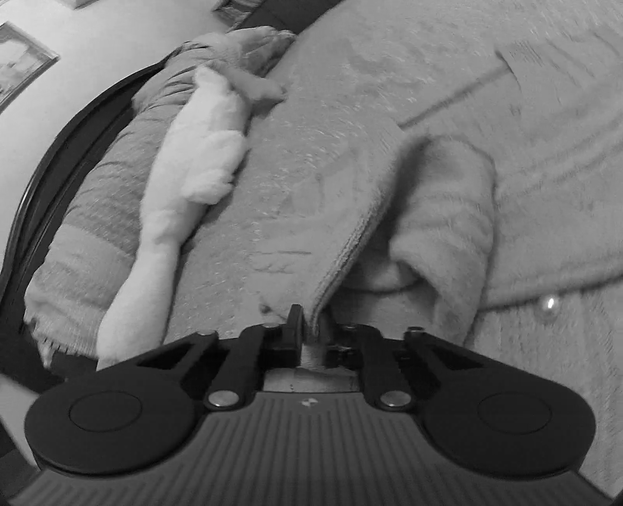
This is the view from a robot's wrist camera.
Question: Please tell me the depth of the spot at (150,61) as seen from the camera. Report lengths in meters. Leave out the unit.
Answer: 1.357

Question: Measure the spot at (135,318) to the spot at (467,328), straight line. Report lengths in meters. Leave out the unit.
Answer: 0.470

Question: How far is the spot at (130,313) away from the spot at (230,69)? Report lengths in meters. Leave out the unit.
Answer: 0.663

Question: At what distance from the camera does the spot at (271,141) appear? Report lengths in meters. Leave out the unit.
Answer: 0.525

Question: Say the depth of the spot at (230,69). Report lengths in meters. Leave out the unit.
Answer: 0.682

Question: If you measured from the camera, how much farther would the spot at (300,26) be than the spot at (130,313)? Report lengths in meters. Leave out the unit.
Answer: 1.391

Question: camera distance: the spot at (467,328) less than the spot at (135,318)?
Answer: yes

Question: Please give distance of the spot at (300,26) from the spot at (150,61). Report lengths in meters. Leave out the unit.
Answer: 1.155

